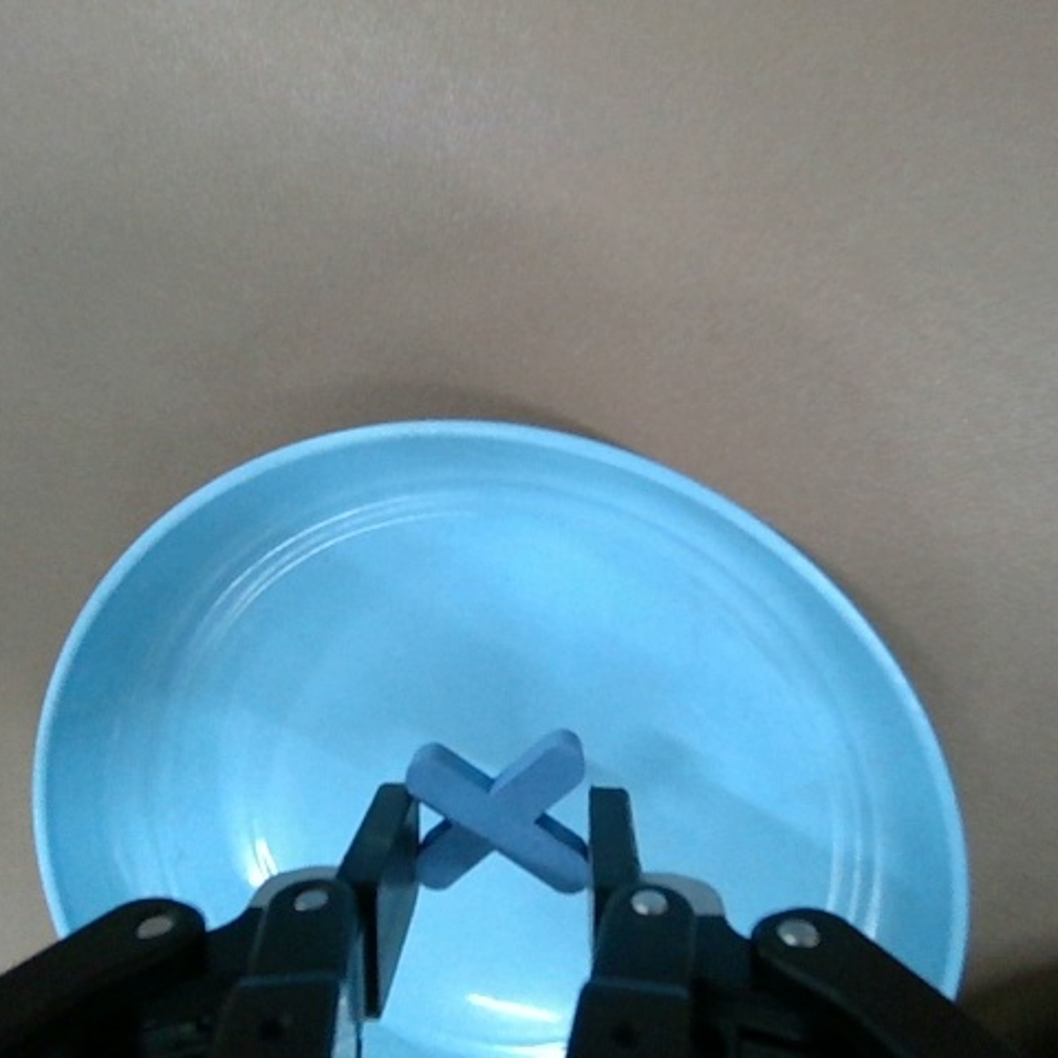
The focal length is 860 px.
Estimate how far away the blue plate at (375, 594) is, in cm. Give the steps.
Real size ≈ 17.4 cm
Edge pixels: (60, 662), (927, 722)
Apparent size = sqrt((927 - 60)^2 + (722 - 662)^2) = 869 px
Depth = focal length * real size / apparent size = 860 * 17.4 / 869 = 17.2 cm
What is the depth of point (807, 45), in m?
0.159
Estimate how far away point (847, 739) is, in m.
0.175
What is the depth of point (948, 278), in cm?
16.4
